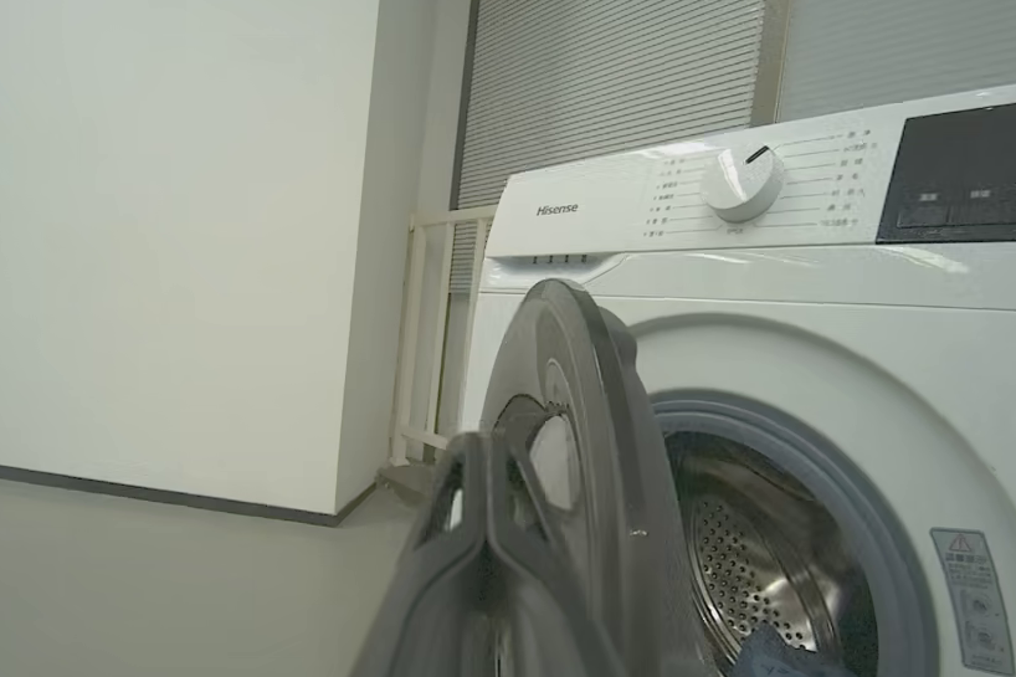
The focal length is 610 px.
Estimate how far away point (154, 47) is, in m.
1.569
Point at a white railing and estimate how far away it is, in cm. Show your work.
Position in the image: (441, 306)
Edge pixels: (406, 461), (454, 212)
Apparent size = √((454 − 406)² + (461 − 212)²) = 254 px
Physical size ≈ 78.4 cm
Distance from the camera = focal length × physical size ÷ apparent size = 610 × 78.4 ÷ 254 = 188.3 cm
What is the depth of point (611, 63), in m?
1.403
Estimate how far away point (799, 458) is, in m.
0.383
